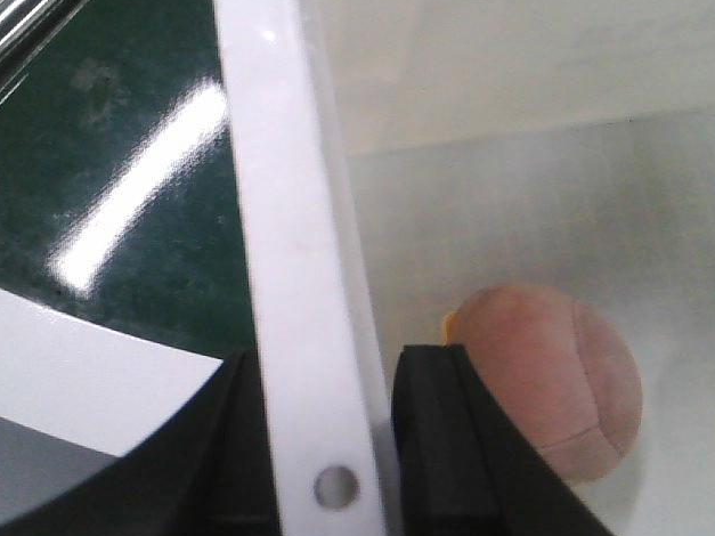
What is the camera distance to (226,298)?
35.0cm

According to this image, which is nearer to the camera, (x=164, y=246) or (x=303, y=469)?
(x=303, y=469)

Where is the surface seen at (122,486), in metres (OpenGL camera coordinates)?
(-0.029, -0.027, -0.071)

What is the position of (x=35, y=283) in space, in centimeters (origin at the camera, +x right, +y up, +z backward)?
(-19.7, -0.9, -34.4)

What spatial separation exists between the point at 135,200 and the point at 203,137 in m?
0.062

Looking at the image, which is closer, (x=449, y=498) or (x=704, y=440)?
(x=449, y=498)

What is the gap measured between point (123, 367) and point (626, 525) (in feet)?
0.910

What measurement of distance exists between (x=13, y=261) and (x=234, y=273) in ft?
0.448

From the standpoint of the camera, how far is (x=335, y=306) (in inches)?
3.31

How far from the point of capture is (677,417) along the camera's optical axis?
0.313 meters

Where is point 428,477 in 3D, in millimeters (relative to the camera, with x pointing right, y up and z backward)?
(9, -28, -76)

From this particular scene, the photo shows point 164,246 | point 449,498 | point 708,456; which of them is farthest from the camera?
point 164,246

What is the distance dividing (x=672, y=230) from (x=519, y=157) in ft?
0.329

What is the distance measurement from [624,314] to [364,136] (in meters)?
0.180

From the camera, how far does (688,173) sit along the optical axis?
1.153ft

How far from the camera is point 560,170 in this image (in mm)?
346

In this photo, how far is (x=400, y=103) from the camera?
268 mm

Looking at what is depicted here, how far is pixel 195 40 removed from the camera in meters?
0.404

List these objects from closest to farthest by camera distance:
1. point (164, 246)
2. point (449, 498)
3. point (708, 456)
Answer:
1. point (449, 498)
2. point (708, 456)
3. point (164, 246)

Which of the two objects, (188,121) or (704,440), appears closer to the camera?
(704,440)

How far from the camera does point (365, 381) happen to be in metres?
0.083

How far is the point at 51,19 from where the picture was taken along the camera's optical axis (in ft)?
1.334

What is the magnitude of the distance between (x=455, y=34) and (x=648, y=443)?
0.236 metres
